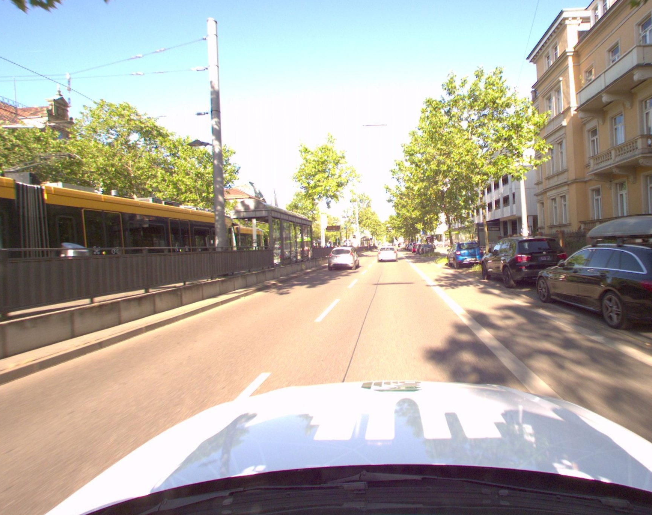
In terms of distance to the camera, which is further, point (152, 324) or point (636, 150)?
point (636, 150)

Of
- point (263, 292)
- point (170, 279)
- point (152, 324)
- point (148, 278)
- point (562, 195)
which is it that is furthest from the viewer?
point (562, 195)

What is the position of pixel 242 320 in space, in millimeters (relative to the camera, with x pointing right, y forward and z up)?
(-1654, 8071, -1284)

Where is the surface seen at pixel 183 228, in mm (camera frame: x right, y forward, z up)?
(-6019, 17224, 1264)

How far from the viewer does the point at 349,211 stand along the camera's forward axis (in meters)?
71.2

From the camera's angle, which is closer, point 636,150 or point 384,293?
point 384,293

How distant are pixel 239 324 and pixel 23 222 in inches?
263

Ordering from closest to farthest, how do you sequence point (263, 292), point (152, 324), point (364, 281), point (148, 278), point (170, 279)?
point (152, 324)
point (148, 278)
point (170, 279)
point (263, 292)
point (364, 281)

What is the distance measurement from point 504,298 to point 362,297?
3.94m

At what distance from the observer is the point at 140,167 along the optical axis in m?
38.7

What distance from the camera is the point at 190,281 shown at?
10937 mm

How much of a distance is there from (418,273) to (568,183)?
14.6 metres

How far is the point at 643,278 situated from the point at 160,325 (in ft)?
28.3

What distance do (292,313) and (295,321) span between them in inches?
35.3

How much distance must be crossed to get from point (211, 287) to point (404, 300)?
214 inches

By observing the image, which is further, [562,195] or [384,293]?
[562,195]

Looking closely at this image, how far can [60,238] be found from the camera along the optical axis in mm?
11403

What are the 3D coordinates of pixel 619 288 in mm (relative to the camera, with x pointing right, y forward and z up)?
(4771, 5228, -505)

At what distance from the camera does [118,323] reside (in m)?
7.56

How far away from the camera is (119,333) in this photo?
692cm

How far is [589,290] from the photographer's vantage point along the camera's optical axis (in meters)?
6.27

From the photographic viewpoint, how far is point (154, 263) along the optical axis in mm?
8825

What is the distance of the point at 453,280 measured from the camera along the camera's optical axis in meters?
13.9
